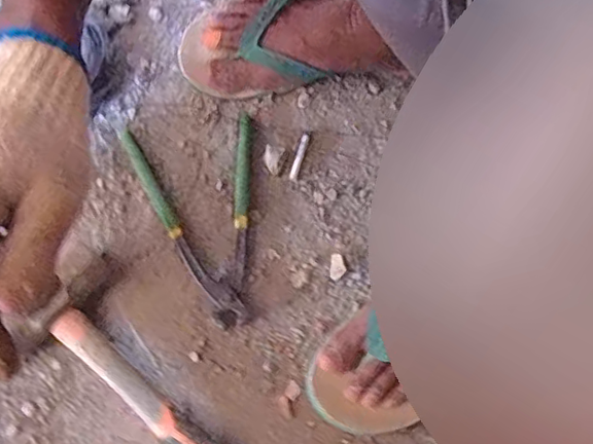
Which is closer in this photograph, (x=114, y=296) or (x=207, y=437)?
(x=207, y=437)

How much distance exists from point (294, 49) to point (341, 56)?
0.153ft

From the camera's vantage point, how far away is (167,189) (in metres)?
0.59

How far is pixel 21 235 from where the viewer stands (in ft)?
0.94

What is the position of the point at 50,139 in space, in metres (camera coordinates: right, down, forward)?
(-0.126, -0.041, 0.308)

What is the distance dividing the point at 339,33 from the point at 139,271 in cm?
30.2

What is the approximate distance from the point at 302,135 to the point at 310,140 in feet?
0.03

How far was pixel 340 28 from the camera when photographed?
0.61 metres

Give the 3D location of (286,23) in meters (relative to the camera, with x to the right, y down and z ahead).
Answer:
(-0.012, -0.194, 0.626)

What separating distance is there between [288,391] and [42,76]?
0.33 metres

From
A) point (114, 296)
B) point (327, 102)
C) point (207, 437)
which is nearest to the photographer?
point (207, 437)

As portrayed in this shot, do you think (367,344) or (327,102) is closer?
(367,344)

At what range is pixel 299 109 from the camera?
643mm

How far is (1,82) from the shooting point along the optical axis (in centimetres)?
31.4

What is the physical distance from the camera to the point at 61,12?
34.1cm

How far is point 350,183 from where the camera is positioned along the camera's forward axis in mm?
619

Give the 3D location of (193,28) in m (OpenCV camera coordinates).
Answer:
(-0.110, -0.198, 0.650)

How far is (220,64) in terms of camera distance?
625mm

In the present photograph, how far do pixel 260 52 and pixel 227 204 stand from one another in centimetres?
15.9

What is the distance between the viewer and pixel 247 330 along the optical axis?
0.54 metres

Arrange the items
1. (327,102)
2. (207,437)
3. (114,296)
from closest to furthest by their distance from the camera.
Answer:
(207,437) < (114,296) < (327,102)

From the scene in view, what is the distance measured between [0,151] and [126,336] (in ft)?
0.92
